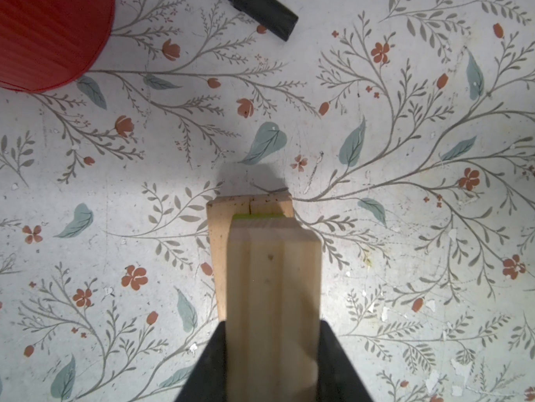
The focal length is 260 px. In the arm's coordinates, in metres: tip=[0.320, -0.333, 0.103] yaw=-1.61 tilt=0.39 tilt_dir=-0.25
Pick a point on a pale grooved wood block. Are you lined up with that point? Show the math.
Pale grooved wood block: pixel (273, 250)
Going straight down, the gripper lands at: (270, 338)
Offset right in the image ≈ 0.000 m
Offset up in the image ≈ 0.034 m
Image right, in the arm's axes = (cos(yaw), sin(yaw)) = (cos(-1.61), sin(-1.61)) = (-0.039, -0.999)
Image up, in the arm's axes = (-sin(yaw), cos(yaw)) = (0.999, -0.039)
Move = offset right * image right + offset up * image up = 0.000 * (-0.039, -0.999) + 0.034 * (0.999, -0.039) = (0.034, -0.001) m
Target = tip + move = (0.320, -0.333) + (0.034, -0.001) = (0.354, -0.334) m
Distance to move = sqrt(0.034^2 + (-0.001)^2) = 0.034 m
Lined up (within 0.02 m)? 0.034 >= 0.02, so no
